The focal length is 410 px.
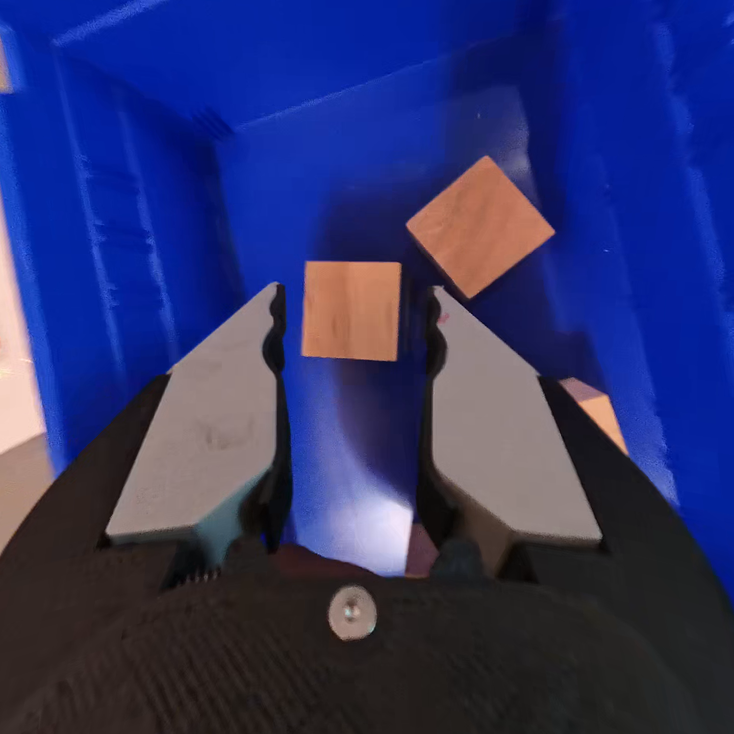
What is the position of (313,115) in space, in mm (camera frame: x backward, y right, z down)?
(-191, -27, -126)

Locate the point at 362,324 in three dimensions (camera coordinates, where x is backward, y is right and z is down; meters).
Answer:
(-0.156, -0.002, -0.018)

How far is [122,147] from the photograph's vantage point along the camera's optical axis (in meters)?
0.153

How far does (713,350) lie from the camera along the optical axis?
0.141 meters

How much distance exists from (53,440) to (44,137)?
0.098 meters

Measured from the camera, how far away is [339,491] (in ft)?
0.711

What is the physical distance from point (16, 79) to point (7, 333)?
178 mm

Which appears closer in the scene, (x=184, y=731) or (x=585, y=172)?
(x=184, y=731)

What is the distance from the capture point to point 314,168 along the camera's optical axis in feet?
0.640

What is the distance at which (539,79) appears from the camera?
173 millimetres

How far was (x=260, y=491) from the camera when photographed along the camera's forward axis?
7.1cm

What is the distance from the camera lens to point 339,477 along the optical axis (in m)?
0.215

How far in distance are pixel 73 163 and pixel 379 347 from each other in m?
0.125

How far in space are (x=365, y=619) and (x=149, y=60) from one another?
0.195m

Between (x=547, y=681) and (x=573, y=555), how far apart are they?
0.064 ft

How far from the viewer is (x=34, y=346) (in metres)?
0.119

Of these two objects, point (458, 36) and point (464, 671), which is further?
point (458, 36)

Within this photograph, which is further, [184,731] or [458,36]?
[458,36]

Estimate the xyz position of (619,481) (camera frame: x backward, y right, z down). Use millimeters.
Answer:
(-74, 43, 19)

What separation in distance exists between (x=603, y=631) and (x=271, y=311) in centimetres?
9.5

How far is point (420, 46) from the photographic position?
0.170 m
